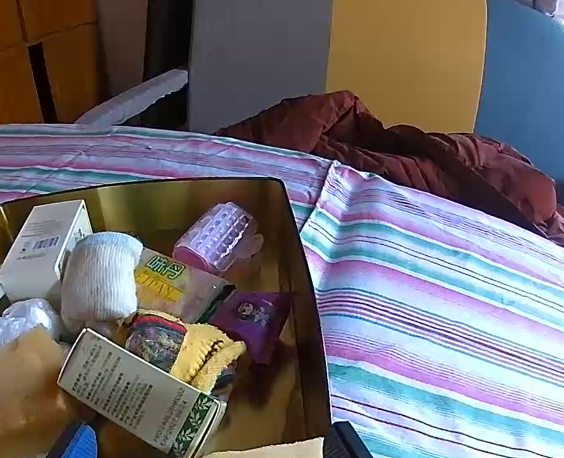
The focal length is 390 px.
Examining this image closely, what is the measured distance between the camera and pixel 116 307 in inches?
8.62

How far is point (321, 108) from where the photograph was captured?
2.015 ft

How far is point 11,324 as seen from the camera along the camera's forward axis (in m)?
0.186

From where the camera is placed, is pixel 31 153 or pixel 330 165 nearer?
pixel 330 165

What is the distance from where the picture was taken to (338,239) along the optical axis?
0.378m

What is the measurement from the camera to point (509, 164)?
1.774 feet

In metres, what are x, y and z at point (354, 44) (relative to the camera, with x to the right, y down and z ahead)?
(0.192, -0.462, 0.879)

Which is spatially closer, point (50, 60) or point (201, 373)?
point (201, 373)

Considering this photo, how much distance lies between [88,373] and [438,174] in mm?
535

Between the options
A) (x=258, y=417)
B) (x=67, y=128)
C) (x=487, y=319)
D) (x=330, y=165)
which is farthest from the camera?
(x=67, y=128)

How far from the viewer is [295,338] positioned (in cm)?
25.4

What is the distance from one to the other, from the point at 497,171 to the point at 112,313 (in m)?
0.568

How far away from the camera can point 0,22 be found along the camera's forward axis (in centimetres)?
80.2

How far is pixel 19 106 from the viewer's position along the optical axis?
38.09 inches

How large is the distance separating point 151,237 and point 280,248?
123mm

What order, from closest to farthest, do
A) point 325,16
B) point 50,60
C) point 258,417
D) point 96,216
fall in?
point 258,417 → point 96,216 → point 325,16 → point 50,60

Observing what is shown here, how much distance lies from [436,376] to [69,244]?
286mm

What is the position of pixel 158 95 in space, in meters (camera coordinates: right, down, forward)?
(-0.290, -0.349, 0.904)

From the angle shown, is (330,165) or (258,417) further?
(330,165)

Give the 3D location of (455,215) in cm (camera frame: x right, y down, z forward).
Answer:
(20.7, -2.5, 43.4)

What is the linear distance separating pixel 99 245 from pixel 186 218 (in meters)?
0.114

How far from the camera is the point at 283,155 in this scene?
20.12 inches

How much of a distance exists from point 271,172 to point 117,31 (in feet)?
3.974
